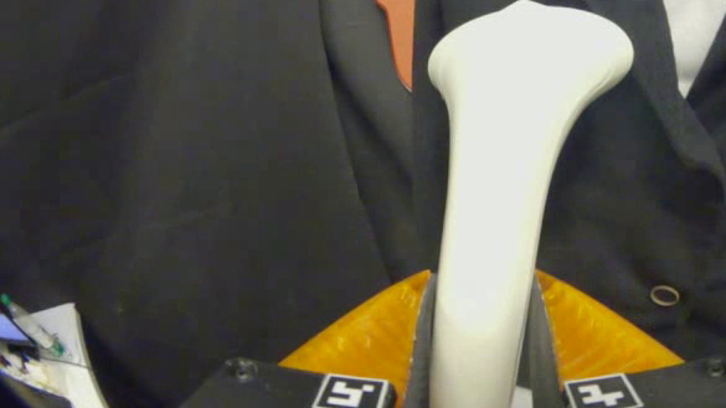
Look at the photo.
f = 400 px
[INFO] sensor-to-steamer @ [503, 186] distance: 0.122 m.
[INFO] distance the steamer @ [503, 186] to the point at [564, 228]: 0.162 m.
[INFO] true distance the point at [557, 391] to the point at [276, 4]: 0.869 m.
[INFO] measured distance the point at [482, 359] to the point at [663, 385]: 0.059 m.
